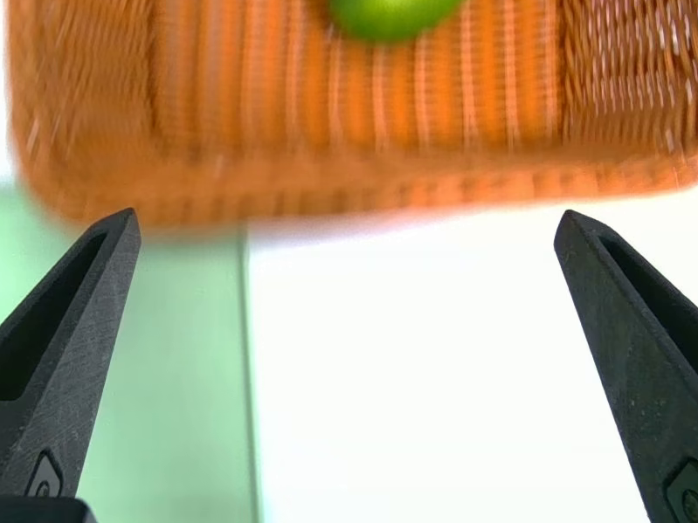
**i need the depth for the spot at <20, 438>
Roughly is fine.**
7 centimetres

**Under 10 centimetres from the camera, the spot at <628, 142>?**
No

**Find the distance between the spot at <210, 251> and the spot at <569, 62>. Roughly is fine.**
22 centimetres

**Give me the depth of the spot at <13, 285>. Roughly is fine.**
30 centimetres

